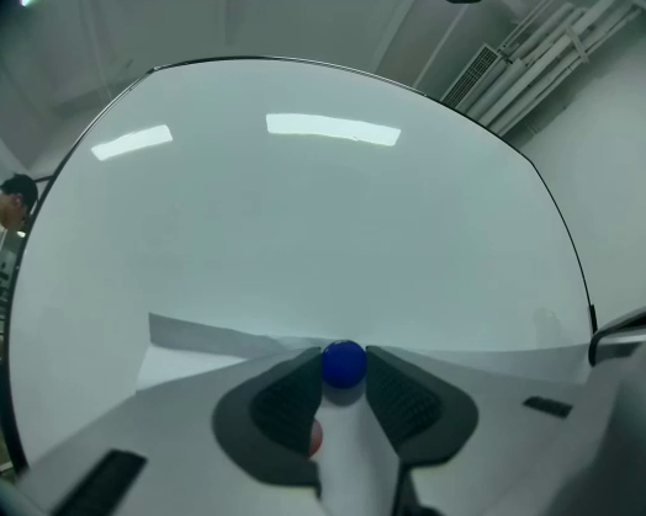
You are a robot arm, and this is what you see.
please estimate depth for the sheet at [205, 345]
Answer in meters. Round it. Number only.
0.09
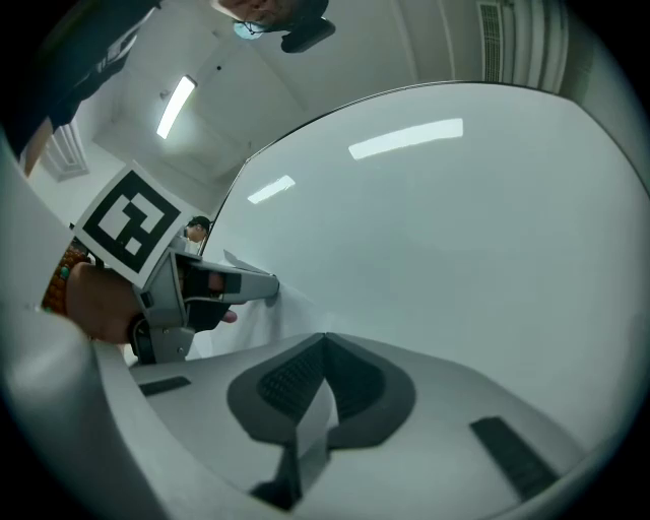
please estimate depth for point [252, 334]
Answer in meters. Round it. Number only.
0.19
